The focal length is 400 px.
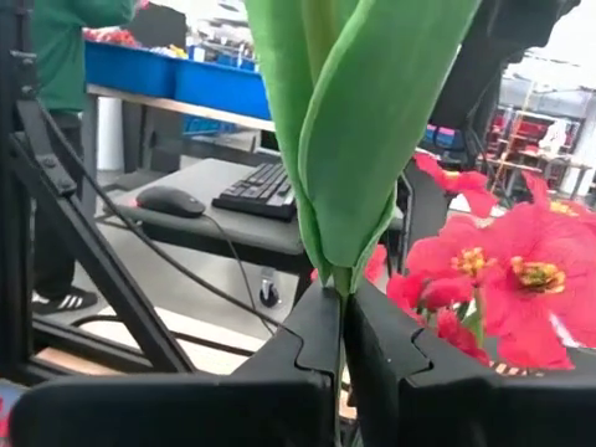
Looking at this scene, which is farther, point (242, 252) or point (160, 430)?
point (242, 252)

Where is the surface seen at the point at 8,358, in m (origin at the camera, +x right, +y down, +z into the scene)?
(-0.273, 0.127, 0.376)

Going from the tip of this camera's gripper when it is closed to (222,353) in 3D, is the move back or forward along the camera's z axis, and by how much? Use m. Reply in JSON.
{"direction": "forward", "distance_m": 0.362}

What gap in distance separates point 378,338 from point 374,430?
19mm

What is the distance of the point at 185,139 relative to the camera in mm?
2953

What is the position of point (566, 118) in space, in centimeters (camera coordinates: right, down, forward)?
(285.2, -111.3, 417.9)

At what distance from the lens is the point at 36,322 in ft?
1.387

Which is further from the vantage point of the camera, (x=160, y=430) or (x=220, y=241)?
(x=220, y=241)

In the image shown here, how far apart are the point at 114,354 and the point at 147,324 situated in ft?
0.383

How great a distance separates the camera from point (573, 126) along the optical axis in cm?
419.1

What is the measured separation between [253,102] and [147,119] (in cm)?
120.5

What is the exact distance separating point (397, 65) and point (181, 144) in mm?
3049

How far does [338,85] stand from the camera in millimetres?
81

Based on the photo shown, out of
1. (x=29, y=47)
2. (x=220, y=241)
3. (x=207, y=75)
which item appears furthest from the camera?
(x=207, y=75)

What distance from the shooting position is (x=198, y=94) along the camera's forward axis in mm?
1957

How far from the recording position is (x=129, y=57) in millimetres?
1939

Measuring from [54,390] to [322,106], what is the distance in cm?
6.8

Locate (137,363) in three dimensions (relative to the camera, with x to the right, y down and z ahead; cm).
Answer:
(-16.5, 14.3, 41.0)

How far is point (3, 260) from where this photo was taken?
1.138 feet

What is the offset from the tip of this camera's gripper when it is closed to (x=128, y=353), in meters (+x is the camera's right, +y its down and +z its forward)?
(-0.191, 0.118, 0.314)

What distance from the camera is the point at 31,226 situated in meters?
0.352

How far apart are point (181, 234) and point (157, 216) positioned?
0.181 ft

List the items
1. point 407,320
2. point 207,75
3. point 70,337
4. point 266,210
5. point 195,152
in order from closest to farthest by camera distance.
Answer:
1. point 407,320
2. point 70,337
3. point 266,210
4. point 207,75
5. point 195,152

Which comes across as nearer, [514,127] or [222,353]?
[222,353]

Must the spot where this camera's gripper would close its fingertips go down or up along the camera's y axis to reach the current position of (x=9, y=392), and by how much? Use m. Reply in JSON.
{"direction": "down", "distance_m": 0.135}

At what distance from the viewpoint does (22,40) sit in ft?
0.979

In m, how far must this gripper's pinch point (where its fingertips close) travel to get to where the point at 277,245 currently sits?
0.585
